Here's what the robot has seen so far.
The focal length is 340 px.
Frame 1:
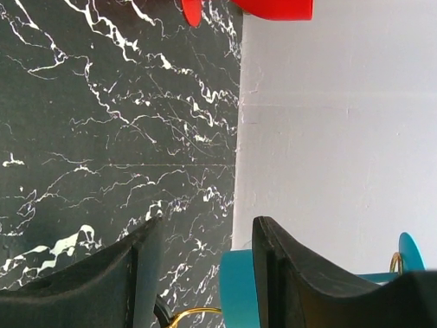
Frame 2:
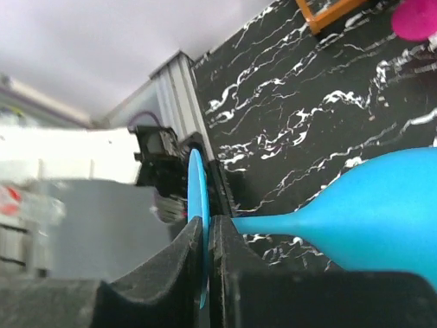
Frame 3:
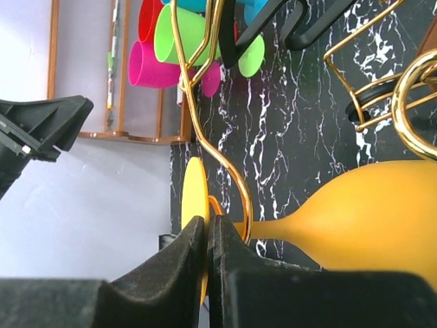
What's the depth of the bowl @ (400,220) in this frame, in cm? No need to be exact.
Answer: The camera is 16cm from the bowl @ (400,220).
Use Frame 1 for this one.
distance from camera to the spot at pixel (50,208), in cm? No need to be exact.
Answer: About 26cm.
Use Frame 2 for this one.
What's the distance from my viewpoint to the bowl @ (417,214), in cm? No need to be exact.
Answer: Depth: 15cm.
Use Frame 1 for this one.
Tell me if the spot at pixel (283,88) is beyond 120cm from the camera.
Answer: no
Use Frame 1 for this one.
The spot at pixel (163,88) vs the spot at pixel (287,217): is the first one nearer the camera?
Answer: yes
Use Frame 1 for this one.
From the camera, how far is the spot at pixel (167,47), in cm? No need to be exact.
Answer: The depth is 43cm.
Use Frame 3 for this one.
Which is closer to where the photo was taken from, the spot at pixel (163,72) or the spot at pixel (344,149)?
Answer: The spot at pixel (344,149) is nearer the lens.
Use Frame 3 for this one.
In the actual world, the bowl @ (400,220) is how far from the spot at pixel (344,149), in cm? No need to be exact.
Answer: My estimate is 28cm.
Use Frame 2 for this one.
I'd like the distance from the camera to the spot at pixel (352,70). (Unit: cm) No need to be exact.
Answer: Depth: 48cm.
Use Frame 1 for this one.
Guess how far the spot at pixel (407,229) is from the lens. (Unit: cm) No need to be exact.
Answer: About 69cm from the camera.
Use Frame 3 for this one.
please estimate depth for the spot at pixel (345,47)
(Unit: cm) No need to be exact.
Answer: The camera is 44cm from the spot at pixel (345,47).
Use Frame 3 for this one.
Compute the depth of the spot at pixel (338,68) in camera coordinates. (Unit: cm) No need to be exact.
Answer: Around 45cm.
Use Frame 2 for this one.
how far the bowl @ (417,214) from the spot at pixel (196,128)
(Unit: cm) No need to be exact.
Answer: 51cm
